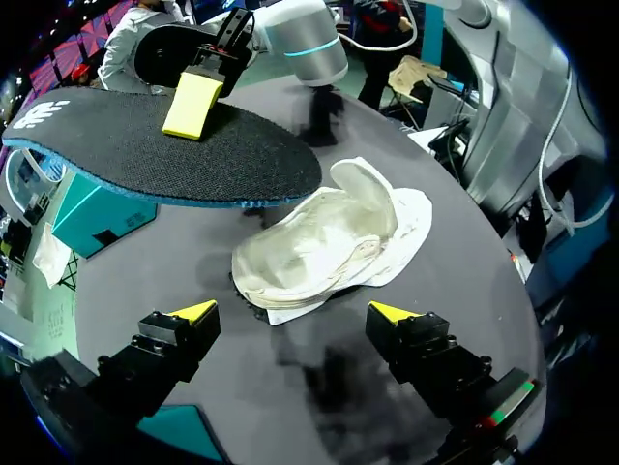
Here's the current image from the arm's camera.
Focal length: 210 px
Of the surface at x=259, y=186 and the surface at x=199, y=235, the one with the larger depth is the surface at x=199, y=235.
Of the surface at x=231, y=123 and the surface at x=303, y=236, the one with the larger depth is the surface at x=303, y=236.
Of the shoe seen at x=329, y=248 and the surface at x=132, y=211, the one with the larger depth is the surface at x=132, y=211.
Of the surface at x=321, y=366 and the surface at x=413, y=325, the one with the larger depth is the surface at x=321, y=366.
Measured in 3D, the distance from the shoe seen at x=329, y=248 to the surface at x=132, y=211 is 0.381 m.
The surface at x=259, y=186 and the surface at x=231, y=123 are 0.052 m apart.
